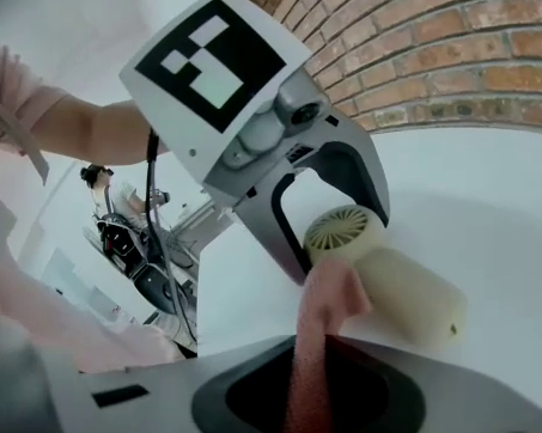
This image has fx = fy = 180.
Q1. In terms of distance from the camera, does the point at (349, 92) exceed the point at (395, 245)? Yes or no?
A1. yes

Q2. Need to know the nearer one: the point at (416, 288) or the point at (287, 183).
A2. point at (416, 288)

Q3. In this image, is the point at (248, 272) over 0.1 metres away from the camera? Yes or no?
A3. yes

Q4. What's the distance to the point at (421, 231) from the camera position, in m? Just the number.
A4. 0.130

